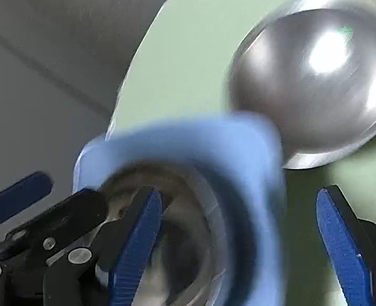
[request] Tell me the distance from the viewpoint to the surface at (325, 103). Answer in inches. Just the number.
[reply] 8.7
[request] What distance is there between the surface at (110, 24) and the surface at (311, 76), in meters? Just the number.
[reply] 1.298
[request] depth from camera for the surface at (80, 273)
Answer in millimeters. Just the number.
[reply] 76
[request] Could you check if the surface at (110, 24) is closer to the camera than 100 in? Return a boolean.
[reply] true
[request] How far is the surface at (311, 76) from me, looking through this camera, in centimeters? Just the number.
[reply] 23.2
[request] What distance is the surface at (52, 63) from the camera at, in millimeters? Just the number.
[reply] 1222
